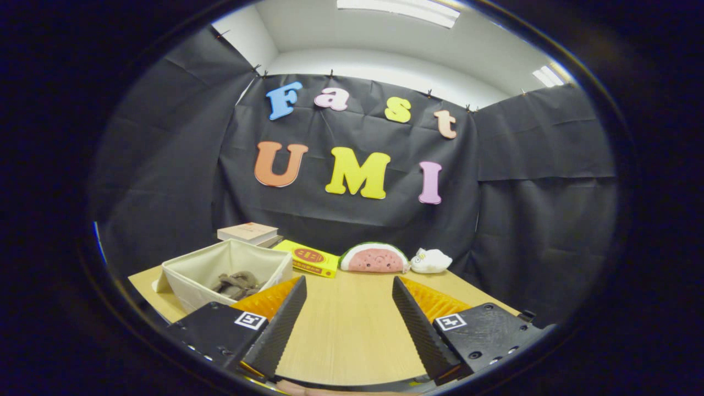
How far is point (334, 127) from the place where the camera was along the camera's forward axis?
1.039 meters

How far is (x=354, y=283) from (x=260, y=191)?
0.807m

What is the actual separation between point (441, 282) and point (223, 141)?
5.235 ft

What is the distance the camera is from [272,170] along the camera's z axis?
98.9cm

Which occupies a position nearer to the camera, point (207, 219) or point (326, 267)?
point (326, 267)

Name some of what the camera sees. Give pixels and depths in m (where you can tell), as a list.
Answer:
- plush watermelon slice (374, 258): 0.682 m
- flat yellow box (309, 258): 0.630 m
- small white soft toy (430, 260): 0.695 m
- pale wooden desk (352, 341)
- long strip light (399, 10)
- storage box (190, 280)

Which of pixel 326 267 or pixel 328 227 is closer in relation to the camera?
pixel 326 267

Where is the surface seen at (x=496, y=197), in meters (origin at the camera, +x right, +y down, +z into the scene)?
(0.946, -0.029, 0.922)

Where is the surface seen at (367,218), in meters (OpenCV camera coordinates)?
(0.061, 0.113, 1.022)

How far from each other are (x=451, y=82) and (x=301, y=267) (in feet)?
6.843

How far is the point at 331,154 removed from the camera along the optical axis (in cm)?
103.0

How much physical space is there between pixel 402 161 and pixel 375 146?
20.5 cm

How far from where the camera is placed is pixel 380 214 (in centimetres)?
102.9

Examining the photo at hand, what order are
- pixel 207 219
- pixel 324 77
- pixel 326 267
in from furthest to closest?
pixel 324 77
pixel 207 219
pixel 326 267

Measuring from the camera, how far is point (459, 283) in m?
0.587

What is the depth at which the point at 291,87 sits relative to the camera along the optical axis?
1042mm

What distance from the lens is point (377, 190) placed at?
1041 mm

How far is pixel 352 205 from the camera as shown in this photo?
1.023 m
